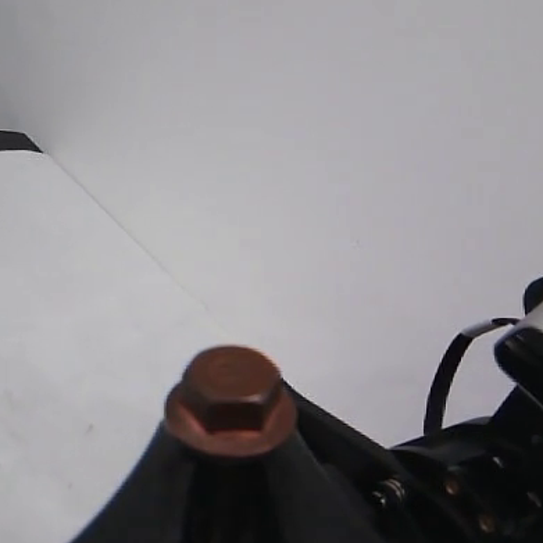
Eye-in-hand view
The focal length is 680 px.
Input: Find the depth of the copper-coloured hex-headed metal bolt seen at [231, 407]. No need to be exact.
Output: I'd estimate 10 cm.
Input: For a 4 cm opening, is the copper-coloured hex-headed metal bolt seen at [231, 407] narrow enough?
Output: Yes.
